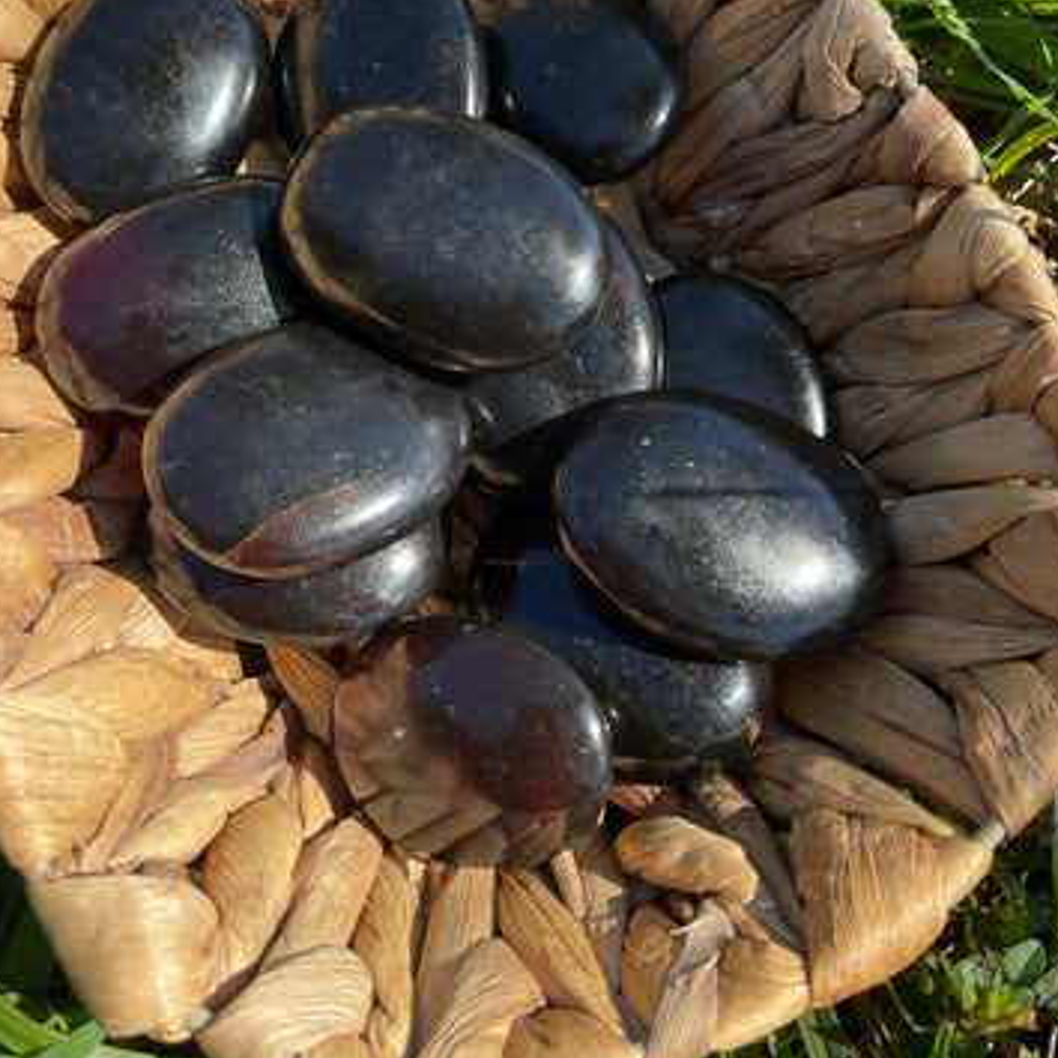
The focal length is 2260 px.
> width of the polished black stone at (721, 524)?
about 1.8 in
